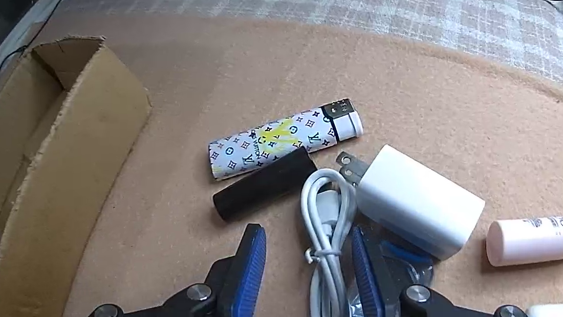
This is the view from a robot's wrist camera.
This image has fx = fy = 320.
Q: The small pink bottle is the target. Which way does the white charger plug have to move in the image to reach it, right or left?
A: right
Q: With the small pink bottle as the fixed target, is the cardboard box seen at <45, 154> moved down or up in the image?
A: down
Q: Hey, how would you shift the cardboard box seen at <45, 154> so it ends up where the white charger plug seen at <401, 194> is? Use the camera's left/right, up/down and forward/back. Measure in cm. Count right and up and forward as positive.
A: [+16.8, -1.4, -0.9]
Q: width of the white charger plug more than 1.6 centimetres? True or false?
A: true
